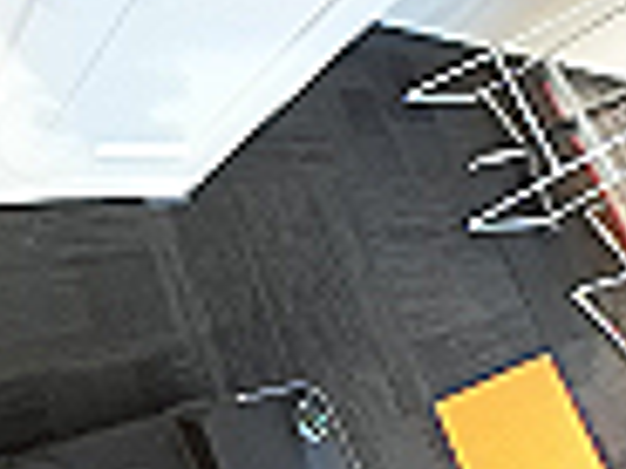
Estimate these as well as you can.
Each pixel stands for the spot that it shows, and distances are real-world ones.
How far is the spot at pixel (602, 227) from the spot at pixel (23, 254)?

approximately 239.9 cm

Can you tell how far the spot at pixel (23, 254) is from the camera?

approximately 98.9 cm

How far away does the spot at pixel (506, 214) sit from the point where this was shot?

approximately 222.8 cm

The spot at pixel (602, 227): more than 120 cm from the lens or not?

yep

